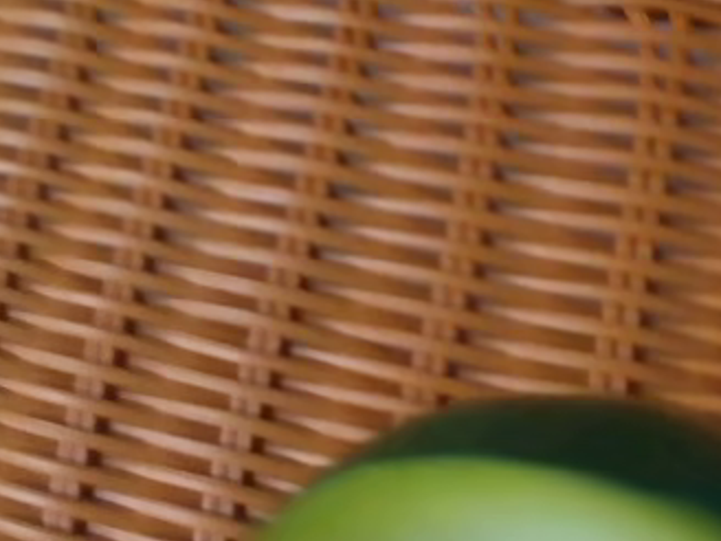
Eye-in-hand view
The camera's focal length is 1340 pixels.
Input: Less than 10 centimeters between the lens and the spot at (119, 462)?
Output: no
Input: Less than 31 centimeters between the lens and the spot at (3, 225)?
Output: yes
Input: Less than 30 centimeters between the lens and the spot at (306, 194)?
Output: yes
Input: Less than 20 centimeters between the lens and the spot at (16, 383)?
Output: no
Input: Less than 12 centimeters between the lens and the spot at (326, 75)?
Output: no
